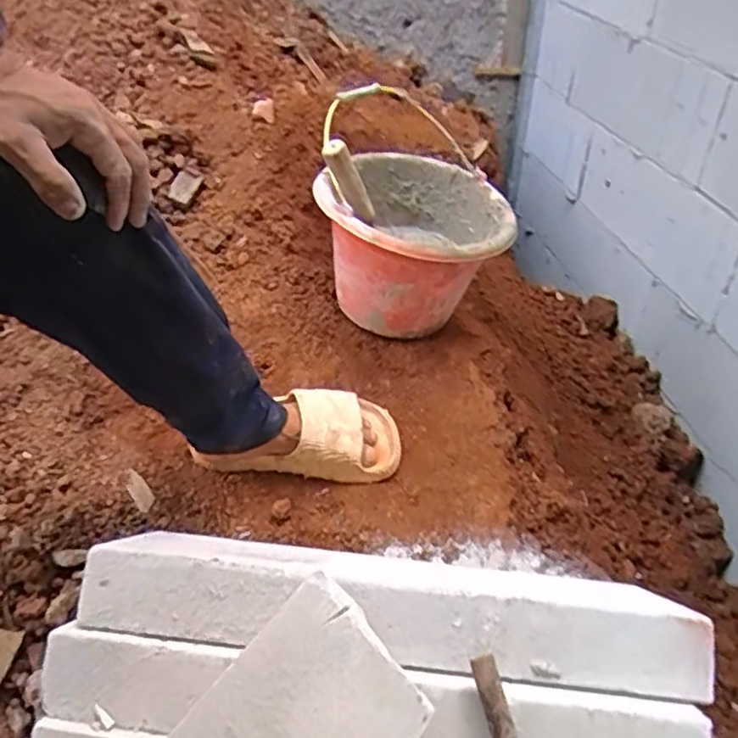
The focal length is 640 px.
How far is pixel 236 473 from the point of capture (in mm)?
896

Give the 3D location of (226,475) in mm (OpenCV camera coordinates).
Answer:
(-198, 149, 896)

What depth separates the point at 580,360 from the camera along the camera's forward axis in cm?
128.3

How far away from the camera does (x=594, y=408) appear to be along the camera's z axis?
1.236 m

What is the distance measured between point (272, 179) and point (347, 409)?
0.413m

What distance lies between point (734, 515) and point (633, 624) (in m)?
0.728

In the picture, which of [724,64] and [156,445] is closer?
[156,445]

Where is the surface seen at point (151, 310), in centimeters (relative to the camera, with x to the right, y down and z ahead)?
(-20.6, -5.5, 60.7)

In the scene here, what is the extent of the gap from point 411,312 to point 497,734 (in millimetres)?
560

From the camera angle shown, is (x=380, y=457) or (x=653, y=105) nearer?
(x=380, y=457)

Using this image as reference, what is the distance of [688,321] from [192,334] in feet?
3.408

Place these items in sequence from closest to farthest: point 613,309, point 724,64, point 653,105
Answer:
point 724,64, point 653,105, point 613,309

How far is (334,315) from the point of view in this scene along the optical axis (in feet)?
3.336

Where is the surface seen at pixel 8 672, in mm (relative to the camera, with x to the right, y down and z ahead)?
(-425, 357, 757)

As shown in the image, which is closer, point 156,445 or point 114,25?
point 156,445

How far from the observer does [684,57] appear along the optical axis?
3.762 ft

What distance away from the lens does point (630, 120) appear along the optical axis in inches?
53.22

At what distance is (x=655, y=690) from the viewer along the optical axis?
58.6cm

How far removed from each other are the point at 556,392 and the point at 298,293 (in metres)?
0.530

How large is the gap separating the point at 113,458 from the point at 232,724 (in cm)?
50.1

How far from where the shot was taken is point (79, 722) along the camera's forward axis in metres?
0.580

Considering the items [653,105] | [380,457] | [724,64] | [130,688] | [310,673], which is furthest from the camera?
[653,105]

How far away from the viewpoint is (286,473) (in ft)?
2.957
